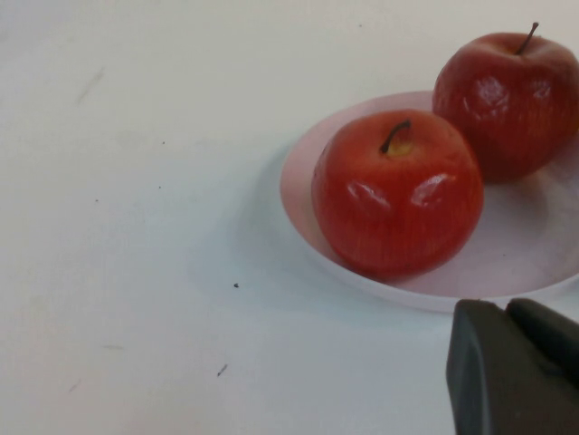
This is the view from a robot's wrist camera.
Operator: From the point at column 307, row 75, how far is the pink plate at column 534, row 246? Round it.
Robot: 25 centimetres
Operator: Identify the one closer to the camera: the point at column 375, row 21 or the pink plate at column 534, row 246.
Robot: The pink plate at column 534, row 246
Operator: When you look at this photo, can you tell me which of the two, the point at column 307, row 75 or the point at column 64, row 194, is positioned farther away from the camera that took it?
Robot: The point at column 307, row 75
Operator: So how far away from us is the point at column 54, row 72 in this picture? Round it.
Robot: 52 centimetres
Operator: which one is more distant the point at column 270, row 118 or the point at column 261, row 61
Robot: The point at column 261, row 61
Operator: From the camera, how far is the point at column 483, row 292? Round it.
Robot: 27 centimetres
